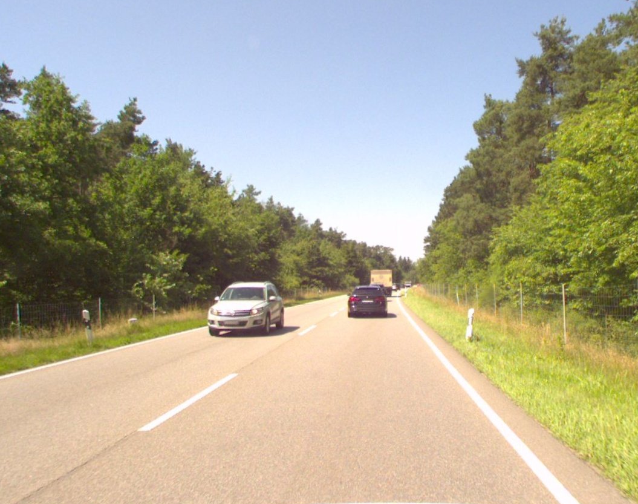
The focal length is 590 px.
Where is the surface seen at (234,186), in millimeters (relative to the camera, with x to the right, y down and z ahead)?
(-6047, -4718, 44505)

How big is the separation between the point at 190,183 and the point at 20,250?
2074cm

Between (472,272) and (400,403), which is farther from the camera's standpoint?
(472,272)

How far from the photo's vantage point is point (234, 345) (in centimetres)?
1520

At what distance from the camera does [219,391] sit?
8606 millimetres

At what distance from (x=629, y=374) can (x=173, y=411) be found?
632 cm

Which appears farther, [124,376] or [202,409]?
[124,376]

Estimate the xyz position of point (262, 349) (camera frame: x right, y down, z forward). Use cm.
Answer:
(-128, 232, 1410)

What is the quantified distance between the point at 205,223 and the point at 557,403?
36.5 m

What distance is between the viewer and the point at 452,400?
7372 mm

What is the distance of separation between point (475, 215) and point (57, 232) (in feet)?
123

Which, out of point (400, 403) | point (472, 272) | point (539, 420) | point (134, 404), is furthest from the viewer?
point (472, 272)

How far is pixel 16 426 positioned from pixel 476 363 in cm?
723

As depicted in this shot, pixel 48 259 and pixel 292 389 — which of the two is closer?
pixel 292 389

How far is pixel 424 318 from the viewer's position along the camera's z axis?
24088mm

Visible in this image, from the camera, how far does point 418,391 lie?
26.8ft

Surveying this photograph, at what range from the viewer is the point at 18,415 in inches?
289

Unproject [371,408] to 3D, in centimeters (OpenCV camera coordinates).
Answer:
(67, 191, 709)

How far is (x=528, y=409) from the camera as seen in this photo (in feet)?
22.0

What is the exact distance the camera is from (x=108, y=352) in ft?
46.8

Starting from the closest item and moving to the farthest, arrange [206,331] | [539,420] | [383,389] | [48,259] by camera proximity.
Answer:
[539,420], [383,389], [206,331], [48,259]

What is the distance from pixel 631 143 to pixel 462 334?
249 inches

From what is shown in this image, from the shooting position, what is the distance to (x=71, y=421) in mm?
6927
